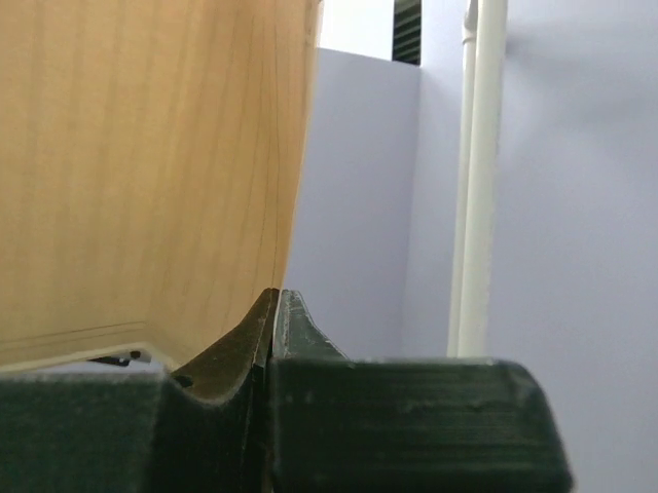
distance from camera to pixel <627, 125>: 571 mm
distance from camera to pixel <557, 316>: 665 mm
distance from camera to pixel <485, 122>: 406 mm
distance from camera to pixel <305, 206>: 869 mm
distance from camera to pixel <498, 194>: 751 mm
